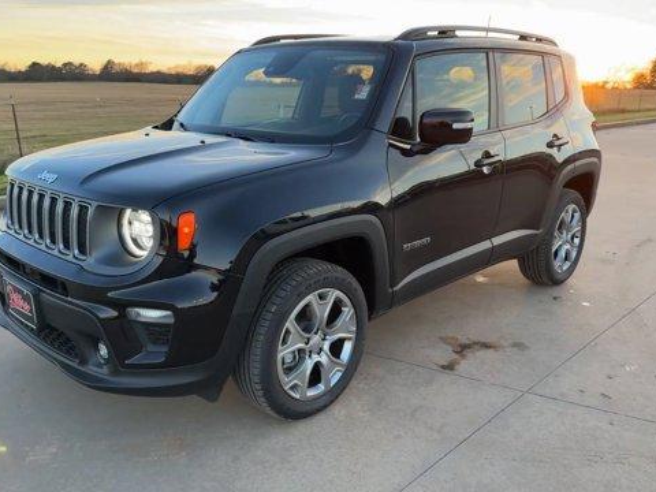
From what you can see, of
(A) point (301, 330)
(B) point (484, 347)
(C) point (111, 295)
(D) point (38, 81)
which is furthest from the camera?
(D) point (38, 81)

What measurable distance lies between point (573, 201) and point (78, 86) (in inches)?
1863

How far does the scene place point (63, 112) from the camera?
29690 millimetres

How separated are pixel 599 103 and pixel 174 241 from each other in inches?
1385

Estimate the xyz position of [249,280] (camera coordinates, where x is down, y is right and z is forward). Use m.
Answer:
(0.15, -0.33, 2.88)

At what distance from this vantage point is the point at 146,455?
3031mm

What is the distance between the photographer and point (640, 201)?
30.1 feet

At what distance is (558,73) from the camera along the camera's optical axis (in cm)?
511

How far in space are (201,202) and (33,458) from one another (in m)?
1.37

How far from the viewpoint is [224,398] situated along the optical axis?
11.7ft

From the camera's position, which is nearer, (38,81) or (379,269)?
(379,269)

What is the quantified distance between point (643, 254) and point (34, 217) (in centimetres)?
543

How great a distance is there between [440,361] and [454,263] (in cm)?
58

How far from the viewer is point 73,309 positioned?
2831mm

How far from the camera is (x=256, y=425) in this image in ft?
10.8

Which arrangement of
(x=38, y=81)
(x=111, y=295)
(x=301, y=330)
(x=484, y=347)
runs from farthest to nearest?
(x=38, y=81) > (x=484, y=347) > (x=301, y=330) > (x=111, y=295)

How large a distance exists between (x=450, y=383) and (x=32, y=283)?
7.24 feet

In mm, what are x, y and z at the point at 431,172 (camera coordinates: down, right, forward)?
(-394, 554, 3752)

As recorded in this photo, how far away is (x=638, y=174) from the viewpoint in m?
11.7

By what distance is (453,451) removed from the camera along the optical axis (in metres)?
3.11

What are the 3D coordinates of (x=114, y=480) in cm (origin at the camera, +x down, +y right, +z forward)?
(98, -89, 284)

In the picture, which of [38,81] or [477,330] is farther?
[38,81]

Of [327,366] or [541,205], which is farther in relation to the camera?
[541,205]
